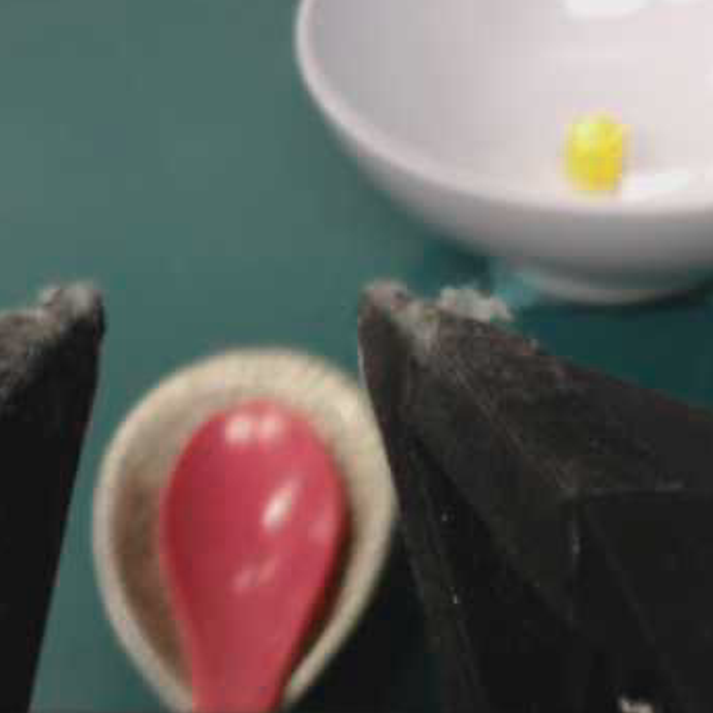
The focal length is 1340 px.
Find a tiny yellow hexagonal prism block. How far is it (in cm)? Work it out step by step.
Pixel: (594, 143)
Endpoints: (567, 153), (625, 153)
Apparent span = 625 - 567 = 58 px
Actual span ≈ 1.5 cm
Depth = focal length · actual span / apparent span = 1340 · 1.5 / 58 = 34.7 cm
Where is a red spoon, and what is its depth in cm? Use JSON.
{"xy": [255, 519], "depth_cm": 29.0}
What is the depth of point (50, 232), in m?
0.401
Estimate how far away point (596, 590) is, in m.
0.092
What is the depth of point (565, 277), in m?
0.306
